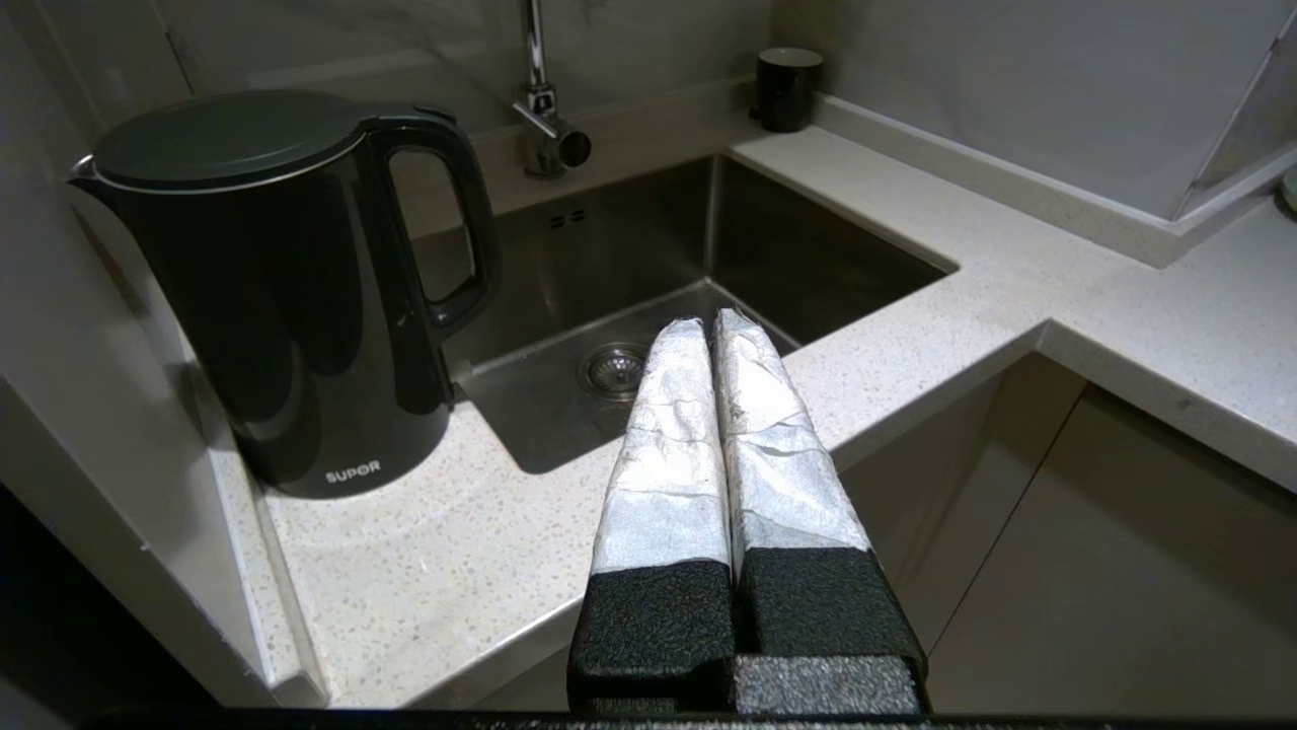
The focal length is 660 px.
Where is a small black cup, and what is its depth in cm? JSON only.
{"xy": [785, 64], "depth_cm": 90.4}
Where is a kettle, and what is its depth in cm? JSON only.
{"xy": [240, 178], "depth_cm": 31.1}
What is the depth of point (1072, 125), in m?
0.716
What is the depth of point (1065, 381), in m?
0.644
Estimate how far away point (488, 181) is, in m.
0.819
